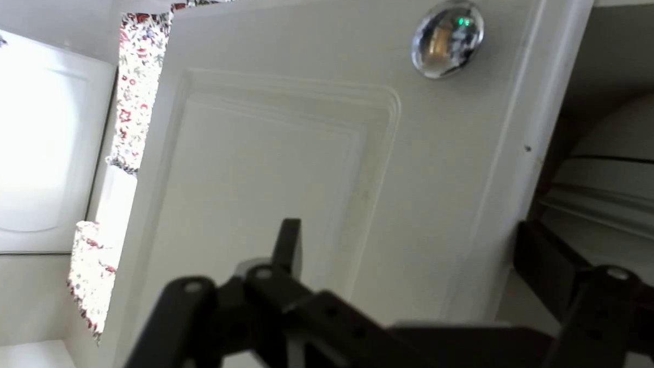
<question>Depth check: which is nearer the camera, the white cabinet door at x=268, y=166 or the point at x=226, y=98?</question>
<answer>The white cabinet door at x=268, y=166 is closest.</answer>
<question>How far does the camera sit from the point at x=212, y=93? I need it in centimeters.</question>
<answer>I'd say 32.0 centimeters.</answer>
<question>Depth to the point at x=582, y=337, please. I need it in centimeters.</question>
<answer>The point at x=582, y=337 sits about 8.1 centimeters away.</answer>
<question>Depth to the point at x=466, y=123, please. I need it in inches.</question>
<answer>Its depth is about 6.4 inches.</answer>
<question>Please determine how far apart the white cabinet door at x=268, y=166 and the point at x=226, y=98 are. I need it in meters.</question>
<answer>Looks like 0.080 meters.</answer>
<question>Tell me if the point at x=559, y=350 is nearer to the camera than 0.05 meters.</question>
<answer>No.</answer>
